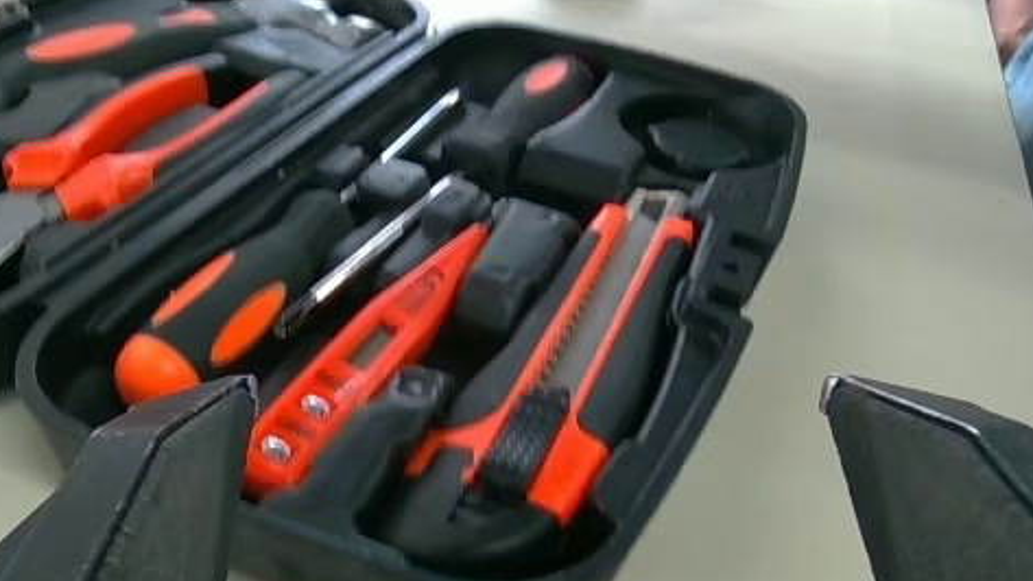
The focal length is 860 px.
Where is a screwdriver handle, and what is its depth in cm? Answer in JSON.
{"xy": [228, 304], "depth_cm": 21.0}
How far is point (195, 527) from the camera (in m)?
0.082
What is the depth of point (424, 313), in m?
0.219
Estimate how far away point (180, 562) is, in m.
0.078
